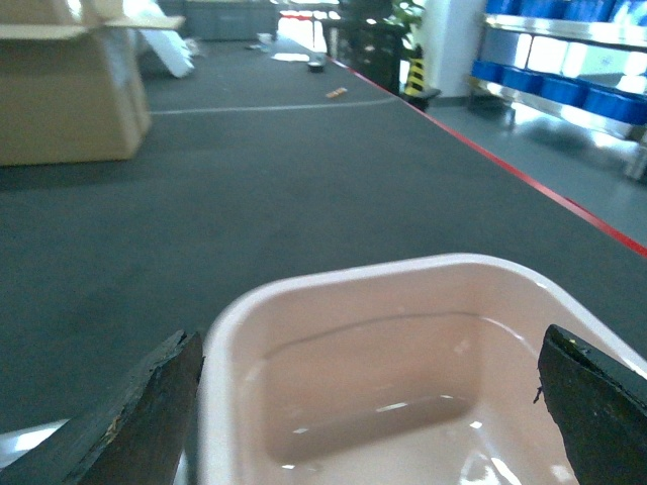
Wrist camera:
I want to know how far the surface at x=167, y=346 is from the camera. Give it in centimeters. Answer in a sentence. Seen from the camera, the surface at x=167, y=346 lies at a depth of 8.9 cm.
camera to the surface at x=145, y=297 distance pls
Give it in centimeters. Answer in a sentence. The z-distance from the camera to the surface at x=145, y=297 is 49.2 cm.
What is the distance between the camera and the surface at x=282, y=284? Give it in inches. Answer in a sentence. The distance between the lens and the surface at x=282, y=284 is 10.3 in.
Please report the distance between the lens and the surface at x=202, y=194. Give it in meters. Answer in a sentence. The distance between the lens and the surface at x=202, y=194 is 0.732 m.
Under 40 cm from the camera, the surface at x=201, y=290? No
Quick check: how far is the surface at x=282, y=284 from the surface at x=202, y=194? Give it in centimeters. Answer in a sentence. The distance of the surface at x=282, y=284 from the surface at x=202, y=194 is about 52.7 cm.
